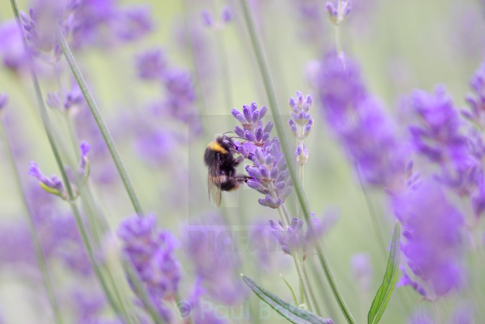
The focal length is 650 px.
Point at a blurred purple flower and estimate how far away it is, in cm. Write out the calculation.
Pixel: (360, 123)
Edge pixels: (323, 60), (399, 190)
Apparent size = √((399 − 323)² + (190 − 60)²) = 151 px
Physical size ≈ 3.1 cm
Depth = focal length × physical size / apparent size = 650 × 3.1 / 151 = 13.3 cm
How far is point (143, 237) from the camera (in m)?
0.111
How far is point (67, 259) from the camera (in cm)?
18.1
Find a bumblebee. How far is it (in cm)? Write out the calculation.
Pixel: (222, 168)
Edge pixels: (220, 206), (222, 135)
Apparent size = √((222 − 220)² + (206 − 135)²) = 71 px
Physical size ≈ 1.9 cm
Depth = focal length × physical size / apparent size = 650 × 1.9 / 71 = 17.4 cm
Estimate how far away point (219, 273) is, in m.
0.174
